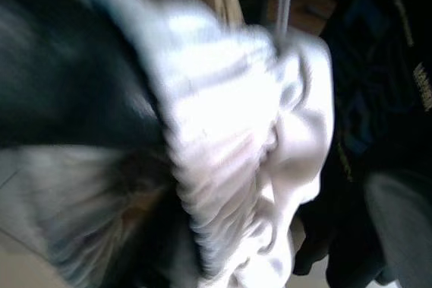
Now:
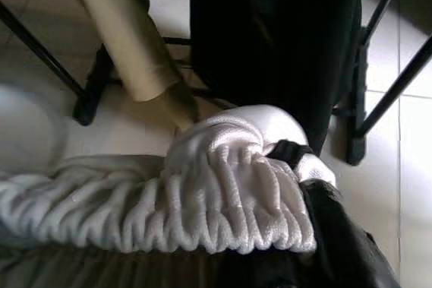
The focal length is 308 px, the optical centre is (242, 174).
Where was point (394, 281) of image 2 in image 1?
on the gripper
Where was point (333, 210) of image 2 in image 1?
on the gripper
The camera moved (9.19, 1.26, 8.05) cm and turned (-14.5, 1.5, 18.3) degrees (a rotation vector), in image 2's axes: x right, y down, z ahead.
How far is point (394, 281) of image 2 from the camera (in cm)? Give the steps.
Same point in image 1: it moves with the camera, so can't triangulate
Estimated depth ≈ 5.8 cm
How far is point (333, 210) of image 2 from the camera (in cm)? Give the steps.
Same point in image 1: it moves with the camera, so can't triangulate
Estimated depth ≈ 6.8 cm
